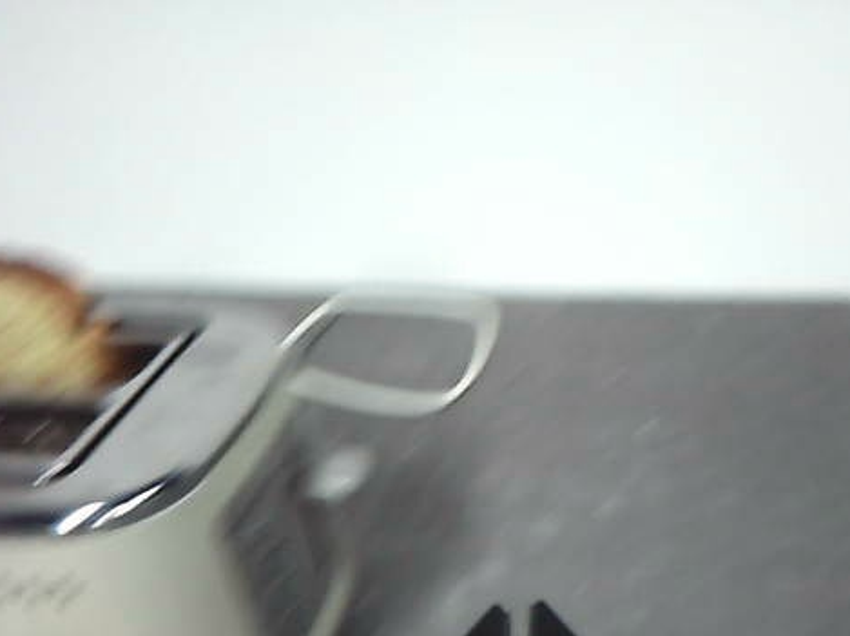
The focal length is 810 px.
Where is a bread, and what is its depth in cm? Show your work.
Pixel: (6, 327)
Endpoints: (18, 261), (18, 395)
Size in the image = 395 - 261 = 134 px
Physical size ≈ 6.4 cm
Distance from the camera = focal length × physical size / size in the image = 810 × 6.4 / 134 = 38.7 cm
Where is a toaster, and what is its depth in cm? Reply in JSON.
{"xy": [140, 571], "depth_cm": 31.0}
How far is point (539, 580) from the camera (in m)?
0.50
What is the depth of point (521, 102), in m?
0.66
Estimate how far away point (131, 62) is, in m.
0.70
